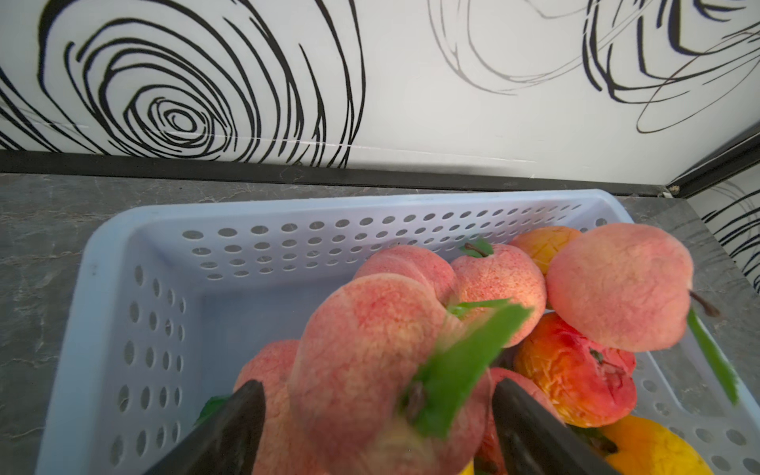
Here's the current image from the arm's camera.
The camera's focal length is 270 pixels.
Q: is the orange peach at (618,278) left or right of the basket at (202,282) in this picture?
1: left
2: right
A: 2
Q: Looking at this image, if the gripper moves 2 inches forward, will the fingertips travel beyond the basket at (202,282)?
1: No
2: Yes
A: 1
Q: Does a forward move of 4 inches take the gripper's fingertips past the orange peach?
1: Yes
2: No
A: 1
